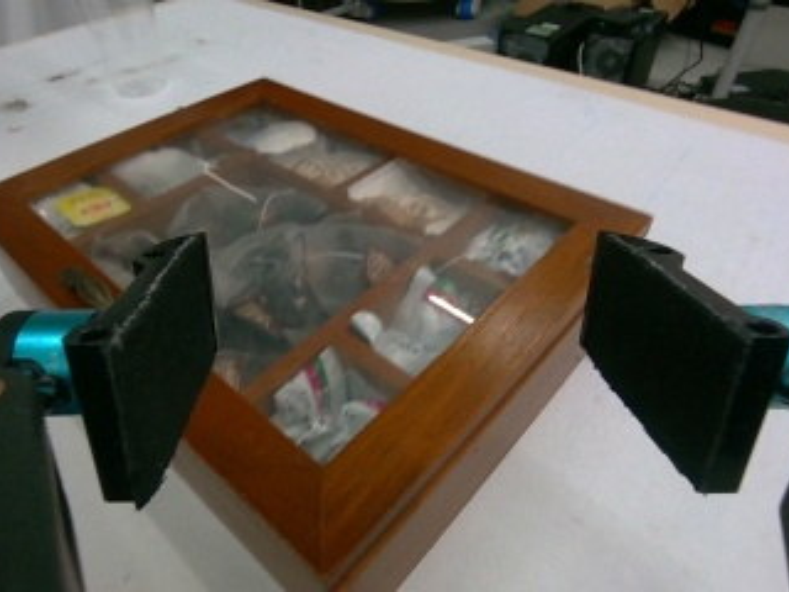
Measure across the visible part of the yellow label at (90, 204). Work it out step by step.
True size ≈ 2.8 cm
Edge pixels: (62, 214), (118, 195)
Size in pixels = √((118 - 62)² + (214 - 195)²) = 59 px
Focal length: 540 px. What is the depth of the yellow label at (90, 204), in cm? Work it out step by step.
Distance from the camera = focal length × true size / size in pixels = 540 × 2.8 / 59 = 25.6 cm
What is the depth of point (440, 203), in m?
0.257
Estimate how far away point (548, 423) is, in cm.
22.8
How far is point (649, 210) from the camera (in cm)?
33.8
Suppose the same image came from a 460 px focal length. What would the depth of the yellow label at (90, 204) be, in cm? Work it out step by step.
Distance from the camera = focal length × true size / size in pixels = 460 × 2.8 / 59 = 21.8 cm
